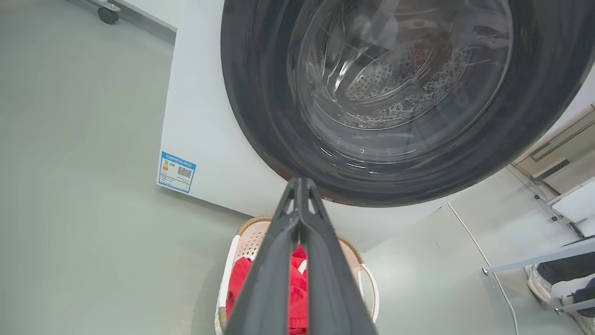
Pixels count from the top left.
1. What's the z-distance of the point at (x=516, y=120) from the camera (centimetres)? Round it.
33 centimetres
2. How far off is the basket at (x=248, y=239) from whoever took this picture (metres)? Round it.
0.48 metres
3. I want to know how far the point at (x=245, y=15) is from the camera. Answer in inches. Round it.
10 inches
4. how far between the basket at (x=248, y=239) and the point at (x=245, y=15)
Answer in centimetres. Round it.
39 centimetres
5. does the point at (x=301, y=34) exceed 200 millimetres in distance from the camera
Yes
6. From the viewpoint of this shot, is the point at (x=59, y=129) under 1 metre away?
Yes
